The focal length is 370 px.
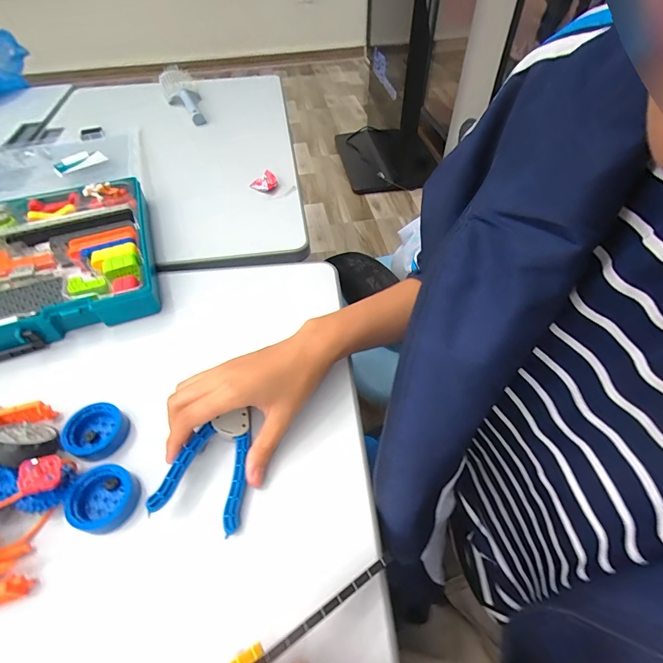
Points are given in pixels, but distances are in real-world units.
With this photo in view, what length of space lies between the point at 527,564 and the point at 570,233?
232mm

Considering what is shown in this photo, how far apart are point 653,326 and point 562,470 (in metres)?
0.10

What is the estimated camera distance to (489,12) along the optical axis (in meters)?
1.30

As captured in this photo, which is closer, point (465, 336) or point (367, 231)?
point (465, 336)

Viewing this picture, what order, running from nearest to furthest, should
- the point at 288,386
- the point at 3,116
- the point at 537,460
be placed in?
the point at 537,460 → the point at 288,386 → the point at 3,116

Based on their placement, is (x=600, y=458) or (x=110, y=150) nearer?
(x=600, y=458)

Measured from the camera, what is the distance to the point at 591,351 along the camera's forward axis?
0.599 feet

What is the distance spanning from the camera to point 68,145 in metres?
0.68

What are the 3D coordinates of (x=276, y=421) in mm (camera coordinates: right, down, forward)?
(-47, 76, 314)

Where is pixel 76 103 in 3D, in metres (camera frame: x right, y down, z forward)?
(-0.551, -0.492, 0.807)

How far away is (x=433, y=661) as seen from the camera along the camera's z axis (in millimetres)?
354

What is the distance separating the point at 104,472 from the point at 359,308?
0.27 metres

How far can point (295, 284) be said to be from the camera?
48.9 cm

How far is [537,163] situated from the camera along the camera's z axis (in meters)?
0.18

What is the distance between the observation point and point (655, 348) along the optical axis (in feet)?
0.51

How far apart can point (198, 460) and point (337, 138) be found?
204.6 cm

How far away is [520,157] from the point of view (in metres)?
0.20

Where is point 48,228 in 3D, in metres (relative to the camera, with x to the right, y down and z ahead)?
(-0.366, -0.133, 0.483)

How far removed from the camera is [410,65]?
55.60 inches

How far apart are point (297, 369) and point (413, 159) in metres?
1.53

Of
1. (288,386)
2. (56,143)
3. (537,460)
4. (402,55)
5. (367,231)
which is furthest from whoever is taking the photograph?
(402,55)

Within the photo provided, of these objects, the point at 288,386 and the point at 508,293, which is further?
the point at 288,386

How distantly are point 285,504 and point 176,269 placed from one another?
12.84 inches
